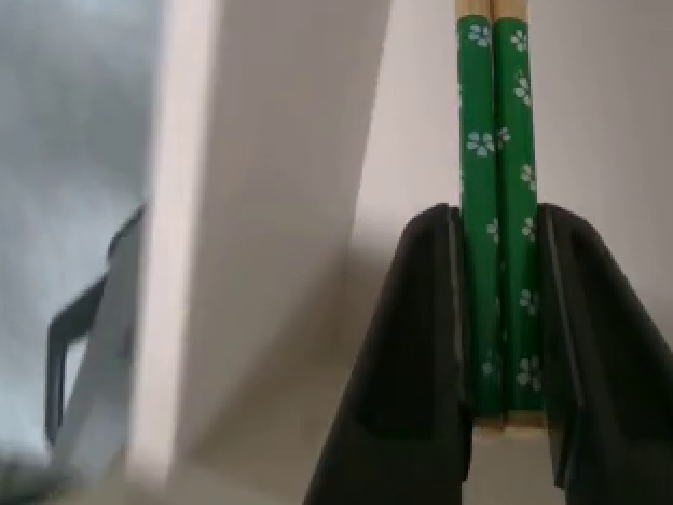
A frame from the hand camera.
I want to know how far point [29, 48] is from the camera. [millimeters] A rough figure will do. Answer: 938
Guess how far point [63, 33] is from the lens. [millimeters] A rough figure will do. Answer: 909
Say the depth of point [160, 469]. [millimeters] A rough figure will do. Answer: 280
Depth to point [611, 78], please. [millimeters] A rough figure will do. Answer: 302
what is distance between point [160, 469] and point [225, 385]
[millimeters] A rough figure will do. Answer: 40
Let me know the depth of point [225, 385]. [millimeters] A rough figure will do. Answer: 299
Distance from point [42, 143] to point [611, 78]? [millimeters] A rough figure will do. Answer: 839
